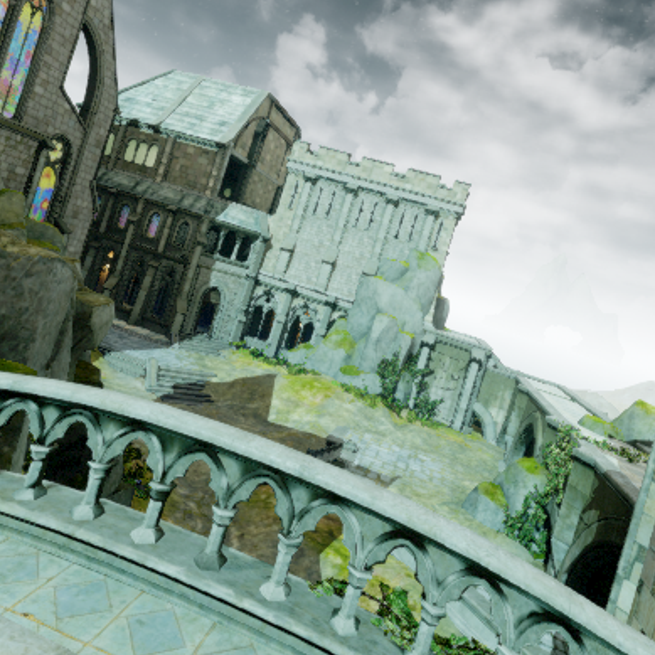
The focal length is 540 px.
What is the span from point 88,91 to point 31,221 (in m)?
9.62

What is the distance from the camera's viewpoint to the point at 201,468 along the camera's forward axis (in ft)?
80.2

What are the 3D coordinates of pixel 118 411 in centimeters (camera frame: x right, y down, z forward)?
(-200, 76, 535)

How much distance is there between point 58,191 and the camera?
3135 cm

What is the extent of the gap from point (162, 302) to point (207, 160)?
38.6ft

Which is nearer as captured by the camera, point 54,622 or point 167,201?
point 54,622

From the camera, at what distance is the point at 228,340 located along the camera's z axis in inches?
1641

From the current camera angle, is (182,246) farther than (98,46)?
Yes

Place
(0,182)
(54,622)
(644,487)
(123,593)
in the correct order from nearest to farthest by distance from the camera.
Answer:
(54,622) < (123,593) < (644,487) < (0,182)

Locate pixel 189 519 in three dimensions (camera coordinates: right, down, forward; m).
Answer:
(-4.88, 6.59, 20.26)

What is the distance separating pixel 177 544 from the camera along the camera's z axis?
5550 millimetres

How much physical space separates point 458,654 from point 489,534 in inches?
736

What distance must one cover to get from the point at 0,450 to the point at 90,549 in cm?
347

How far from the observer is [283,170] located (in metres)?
51.8

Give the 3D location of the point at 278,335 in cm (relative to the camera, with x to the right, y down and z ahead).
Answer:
(-367, 37, 4084)

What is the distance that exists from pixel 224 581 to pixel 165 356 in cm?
3124

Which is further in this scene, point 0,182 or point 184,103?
point 184,103

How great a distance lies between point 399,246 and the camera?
1552 inches

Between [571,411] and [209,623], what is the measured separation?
28.5 meters

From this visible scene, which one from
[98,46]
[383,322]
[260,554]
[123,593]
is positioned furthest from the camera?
[383,322]

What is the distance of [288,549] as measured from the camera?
518cm

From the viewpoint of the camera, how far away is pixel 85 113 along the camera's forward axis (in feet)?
103

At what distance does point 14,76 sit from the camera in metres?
28.3
